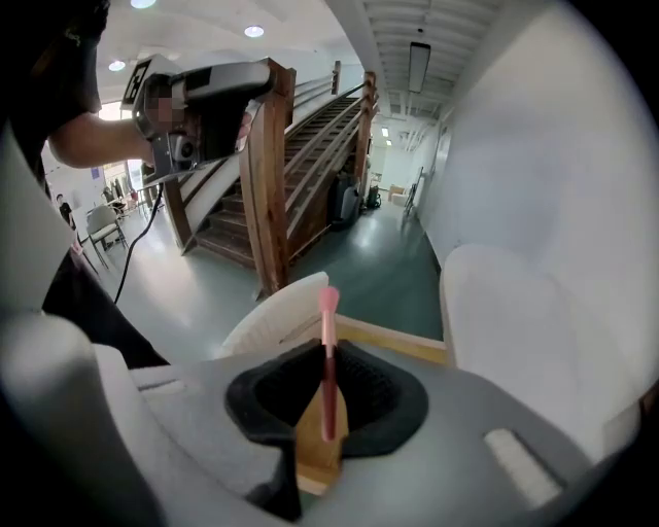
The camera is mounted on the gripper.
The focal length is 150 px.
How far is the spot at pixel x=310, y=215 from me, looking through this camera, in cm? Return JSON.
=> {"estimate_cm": 151.0}
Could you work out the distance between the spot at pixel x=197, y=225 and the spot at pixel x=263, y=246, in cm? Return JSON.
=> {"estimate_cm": 146.2}
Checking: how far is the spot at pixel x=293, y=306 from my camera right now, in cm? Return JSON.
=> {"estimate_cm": 20.7}
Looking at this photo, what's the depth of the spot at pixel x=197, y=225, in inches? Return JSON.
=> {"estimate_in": 61.6}
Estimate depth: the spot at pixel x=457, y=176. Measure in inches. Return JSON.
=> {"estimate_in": 56.3}
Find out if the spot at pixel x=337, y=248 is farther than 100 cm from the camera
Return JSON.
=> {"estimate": true}
